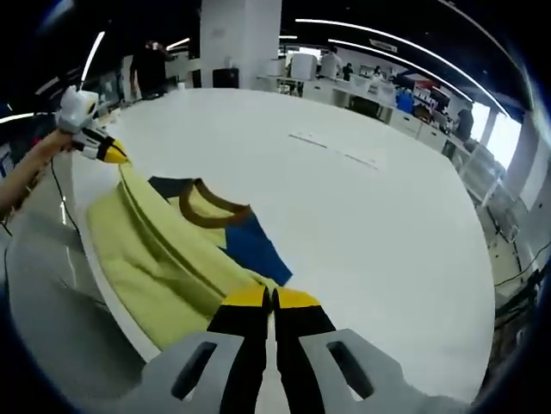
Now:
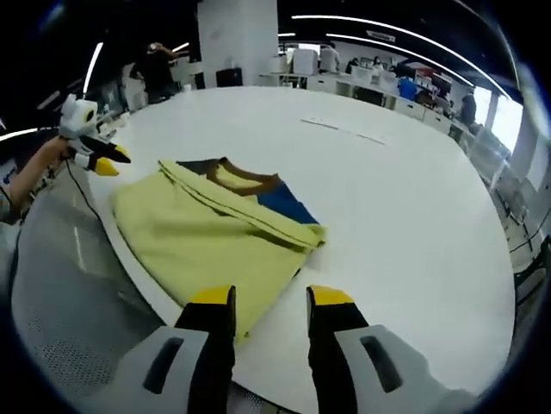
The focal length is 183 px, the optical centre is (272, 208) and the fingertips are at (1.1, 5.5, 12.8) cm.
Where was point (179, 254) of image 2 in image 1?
[146, 289]
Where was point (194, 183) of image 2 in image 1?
[152, 214]
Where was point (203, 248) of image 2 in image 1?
[168, 286]
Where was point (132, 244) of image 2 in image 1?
[105, 269]
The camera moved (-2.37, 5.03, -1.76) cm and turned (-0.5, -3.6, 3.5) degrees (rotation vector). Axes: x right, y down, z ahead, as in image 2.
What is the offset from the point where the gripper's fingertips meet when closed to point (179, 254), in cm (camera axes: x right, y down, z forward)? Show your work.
Match in image 1: (146, 289)
Lens distortion: too large to triangulate
Estimated depth ≈ 19.8 cm
Right of the camera ≈ -11.3 cm
Down from the camera ≈ 5.6 cm
From the fingertips = (right, down, depth) - fingertips = (-11.3, 5.6, 19.8) - (1.1, 5.5, 12.8) = (-12.4, 0.1, 7.0) cm
If I closed now, would that point be between the fingertips? no
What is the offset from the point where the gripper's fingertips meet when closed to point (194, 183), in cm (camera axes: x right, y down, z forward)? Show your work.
Match in image 1: (152, 214)
Lens distortion: too large to triangulate
Estimated depth ≈ 28.3 cm
Right of the camera ≈ -13.0 cm
Down from the camera ≈ -4.1 cm
From the fingertips = (right, down, depth) - fingertips = (-13.0, -4.1, 28.3) - (1.1, 5.5, 12.8) = (-14.1, -9.6, 15.5) cm
If I closed now, would that point be between the fingertips? no
